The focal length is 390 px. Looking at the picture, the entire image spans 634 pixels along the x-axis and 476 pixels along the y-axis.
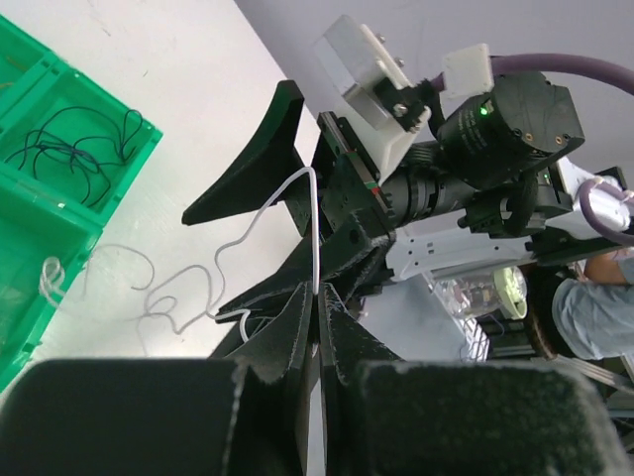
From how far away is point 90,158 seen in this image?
46.6 cm

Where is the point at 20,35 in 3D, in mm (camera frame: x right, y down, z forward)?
(-321, -224, 413)

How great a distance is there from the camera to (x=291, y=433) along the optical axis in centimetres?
6.4

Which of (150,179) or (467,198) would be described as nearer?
(467,198)

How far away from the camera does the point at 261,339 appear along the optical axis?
9.0 cm

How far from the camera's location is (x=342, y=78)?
178 millimetres

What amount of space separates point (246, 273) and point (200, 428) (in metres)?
0.566

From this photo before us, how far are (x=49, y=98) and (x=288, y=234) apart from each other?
0.376 metres

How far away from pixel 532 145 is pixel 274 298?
17.0cm

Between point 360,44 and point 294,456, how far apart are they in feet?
0.552

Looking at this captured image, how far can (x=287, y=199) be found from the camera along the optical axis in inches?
12.22

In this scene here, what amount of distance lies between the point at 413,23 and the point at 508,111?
56.4 cm

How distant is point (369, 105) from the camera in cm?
18.1

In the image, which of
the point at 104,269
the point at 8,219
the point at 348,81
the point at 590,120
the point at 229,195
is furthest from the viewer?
the point at 590,120

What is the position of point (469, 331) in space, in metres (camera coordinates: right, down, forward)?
(0.395, 0.231, 1.021)

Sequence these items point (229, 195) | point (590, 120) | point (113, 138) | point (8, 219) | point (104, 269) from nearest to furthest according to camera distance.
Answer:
1. point (229, 195)
2. point (8, 219)
3. point (104, 269)
4. point (113, 138)
5. point (590, 120)

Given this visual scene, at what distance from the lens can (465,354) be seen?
0.975 m

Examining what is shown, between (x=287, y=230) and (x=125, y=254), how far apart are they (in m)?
0.271

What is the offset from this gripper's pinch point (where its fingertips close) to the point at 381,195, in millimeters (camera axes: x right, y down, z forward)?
(36, -44, 66)

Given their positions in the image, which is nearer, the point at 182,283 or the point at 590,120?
the point at 182,283

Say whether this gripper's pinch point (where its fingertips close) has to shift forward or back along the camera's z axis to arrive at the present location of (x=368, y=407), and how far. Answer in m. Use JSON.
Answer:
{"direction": "back", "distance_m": 0.114}

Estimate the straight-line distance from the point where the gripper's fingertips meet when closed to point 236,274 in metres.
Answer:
0.443

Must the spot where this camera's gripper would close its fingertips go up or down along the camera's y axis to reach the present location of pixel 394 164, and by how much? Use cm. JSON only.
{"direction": "up", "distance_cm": 6.1}

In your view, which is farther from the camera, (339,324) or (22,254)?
(22,254)

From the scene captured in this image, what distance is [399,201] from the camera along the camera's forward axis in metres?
0.255

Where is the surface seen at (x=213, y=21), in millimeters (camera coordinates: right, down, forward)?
(-186, -390, 676)

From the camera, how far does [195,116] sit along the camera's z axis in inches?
23.46
